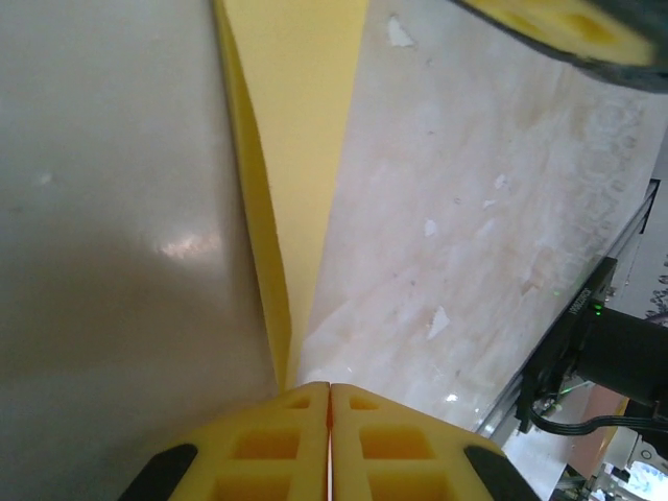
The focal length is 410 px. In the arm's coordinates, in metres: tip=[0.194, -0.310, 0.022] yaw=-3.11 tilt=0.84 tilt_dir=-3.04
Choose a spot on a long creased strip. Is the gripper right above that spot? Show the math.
Long creased strip: pixel (297, 126)
Spot straight below the gripper: (302, 385)
Gap right in the picture ≈ -0.002 m
Gap up in the picture ≈ 0.060 m
Picture right, in the arm's axes = (cos(yaw), sin(yaw)) = (cos(-3.11), sin(-3.11)) = (-1.000, -0.032)
Picture up, in the arm's axes = (-sin(yaw), cos(yaw)) = (0.032, -1.000)
Move = gap right * picture right + gap up * picture up = -0.002 * (-1.000, -0.032) + 0.060 * (0.032, -1.000) = (0.004, -0.060) m
Goal = tip + move = (0.194, -0.310) + (0.004, -0.060) = (0.198, -0.370) m
Distance to move = sqrt(0.004^2 + (-0.060)^2) = 0.060 m
Lined up (within 0.02 m)? 0.060 >= 0.02, so no
